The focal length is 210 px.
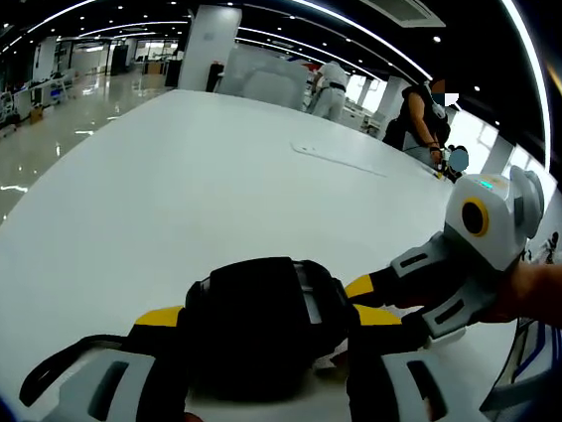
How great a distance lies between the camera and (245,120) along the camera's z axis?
1.869 feet

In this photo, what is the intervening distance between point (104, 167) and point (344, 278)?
36.4 cm

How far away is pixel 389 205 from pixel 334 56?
690.8cm

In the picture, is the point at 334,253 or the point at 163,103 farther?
the point at 163,103

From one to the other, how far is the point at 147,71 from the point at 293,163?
5927 millimetres

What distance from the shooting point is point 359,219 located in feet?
1.04

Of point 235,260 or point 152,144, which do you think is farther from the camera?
point 152,144

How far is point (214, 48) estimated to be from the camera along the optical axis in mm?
3287

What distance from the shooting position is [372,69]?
5.10 m

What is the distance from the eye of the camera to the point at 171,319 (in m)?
0.08

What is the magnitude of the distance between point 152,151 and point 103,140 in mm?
138

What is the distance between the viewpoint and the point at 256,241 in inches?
8.55

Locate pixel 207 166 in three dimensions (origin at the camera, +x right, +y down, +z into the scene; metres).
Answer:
(-0.114, -0.069, 0.307)

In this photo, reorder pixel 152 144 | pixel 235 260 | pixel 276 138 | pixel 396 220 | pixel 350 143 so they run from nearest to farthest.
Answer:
1. pixel 235 260
2. pixel 152 144
3. pixel 396 220
4. pixel 276 138
5. pixel 350 143

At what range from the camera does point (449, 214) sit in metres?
0.12

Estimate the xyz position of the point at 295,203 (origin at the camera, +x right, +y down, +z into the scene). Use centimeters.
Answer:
(2.0, -1.1, 29.7)

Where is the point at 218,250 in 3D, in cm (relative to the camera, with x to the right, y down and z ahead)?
(-5.9, 3.8, 19.2)

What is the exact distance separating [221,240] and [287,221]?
0.09 metres

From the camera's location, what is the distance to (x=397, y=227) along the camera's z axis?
0.34 metres

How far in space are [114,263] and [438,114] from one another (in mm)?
1715

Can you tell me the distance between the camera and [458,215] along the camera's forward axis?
0.11m

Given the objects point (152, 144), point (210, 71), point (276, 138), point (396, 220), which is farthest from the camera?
point (210, 71)

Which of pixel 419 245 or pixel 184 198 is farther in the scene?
pixel 419 245
